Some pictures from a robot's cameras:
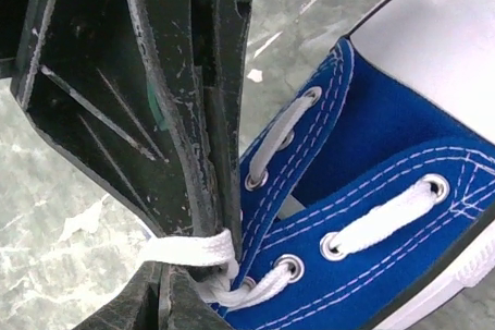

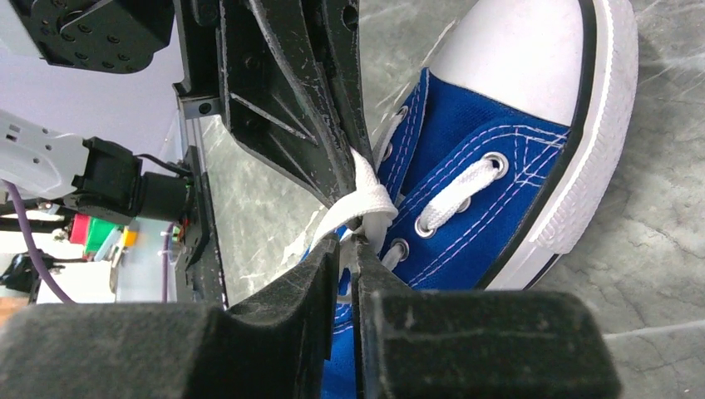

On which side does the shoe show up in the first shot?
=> right
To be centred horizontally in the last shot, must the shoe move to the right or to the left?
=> left
